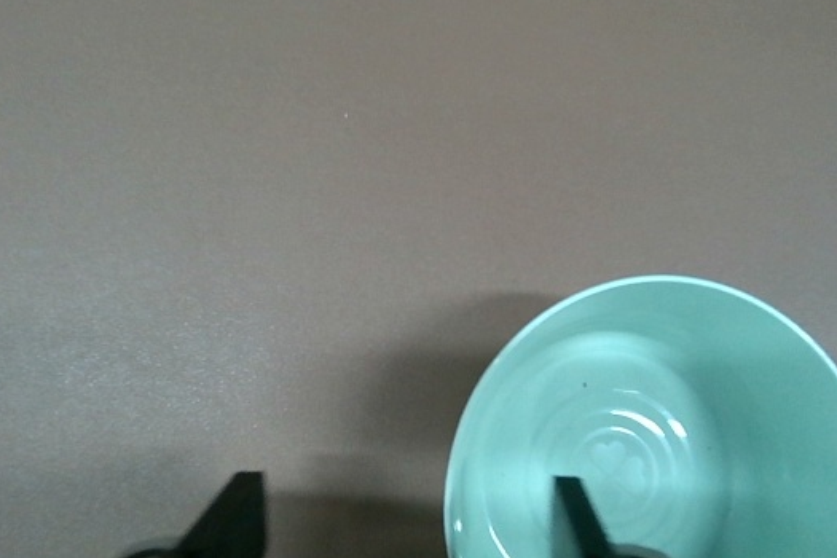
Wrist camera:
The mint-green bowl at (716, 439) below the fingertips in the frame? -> No.
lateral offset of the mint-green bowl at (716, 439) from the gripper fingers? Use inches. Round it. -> Right 4 inches.
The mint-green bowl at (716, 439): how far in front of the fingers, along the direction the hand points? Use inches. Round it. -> 2 inches.
